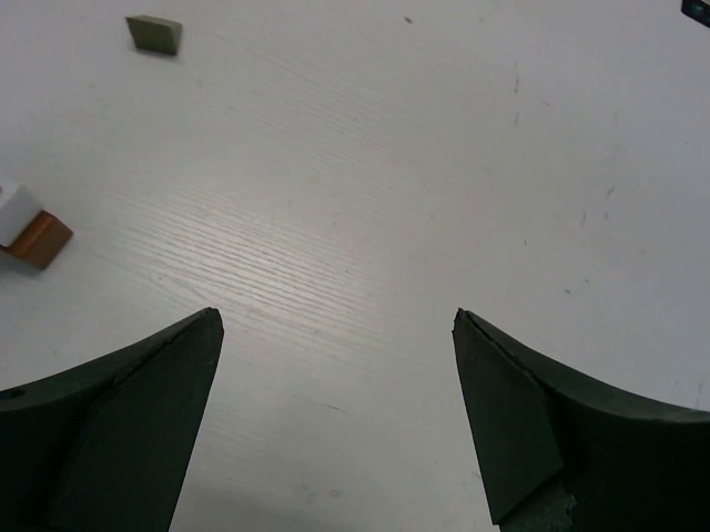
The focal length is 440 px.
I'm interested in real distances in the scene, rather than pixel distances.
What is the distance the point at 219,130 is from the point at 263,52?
7.6 centimetres

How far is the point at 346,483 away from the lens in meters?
0.275

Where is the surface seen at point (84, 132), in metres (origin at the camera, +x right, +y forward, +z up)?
(-0.181, 0.288, 0.094)

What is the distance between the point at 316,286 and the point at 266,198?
0.235ft

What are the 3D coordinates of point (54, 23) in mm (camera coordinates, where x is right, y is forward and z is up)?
(-210, 301, 174)

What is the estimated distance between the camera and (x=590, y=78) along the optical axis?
0.410 meters

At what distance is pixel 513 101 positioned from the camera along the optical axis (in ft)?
1.248

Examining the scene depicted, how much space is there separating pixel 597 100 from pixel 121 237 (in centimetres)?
42.4

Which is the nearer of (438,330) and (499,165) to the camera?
(438,330)

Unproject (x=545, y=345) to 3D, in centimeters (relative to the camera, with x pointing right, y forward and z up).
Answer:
(14.5, 33.1, -5.6)

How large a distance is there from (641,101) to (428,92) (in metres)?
0.227

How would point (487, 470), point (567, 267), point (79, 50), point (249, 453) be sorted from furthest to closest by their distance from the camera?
point (567, 267)
point (79, 50)
point (249, 453)
point (487, 470)

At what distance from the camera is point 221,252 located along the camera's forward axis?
291mm

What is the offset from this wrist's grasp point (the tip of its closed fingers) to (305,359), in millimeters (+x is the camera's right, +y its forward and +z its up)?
(-27, 138, -41)

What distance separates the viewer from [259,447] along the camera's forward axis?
0.881 feet

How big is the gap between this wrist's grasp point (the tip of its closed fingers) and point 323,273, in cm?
15.6

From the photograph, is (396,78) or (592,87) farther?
(592,87)

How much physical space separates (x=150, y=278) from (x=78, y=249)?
0.155ft

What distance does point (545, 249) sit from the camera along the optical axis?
352 mm

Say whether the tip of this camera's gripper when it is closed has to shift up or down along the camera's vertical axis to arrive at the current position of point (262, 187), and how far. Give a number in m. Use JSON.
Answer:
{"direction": "up", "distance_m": 0.077}

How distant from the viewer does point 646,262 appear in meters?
0.374

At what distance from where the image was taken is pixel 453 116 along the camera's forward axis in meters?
0.361

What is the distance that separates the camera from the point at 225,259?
11.43 inches

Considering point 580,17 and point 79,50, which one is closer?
point 79,50

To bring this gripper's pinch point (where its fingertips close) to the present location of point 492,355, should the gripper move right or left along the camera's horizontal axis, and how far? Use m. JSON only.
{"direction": "right", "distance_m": 0.041}

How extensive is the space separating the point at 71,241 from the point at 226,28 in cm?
19.6

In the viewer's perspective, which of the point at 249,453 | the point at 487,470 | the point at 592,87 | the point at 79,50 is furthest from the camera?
the point at 592,87
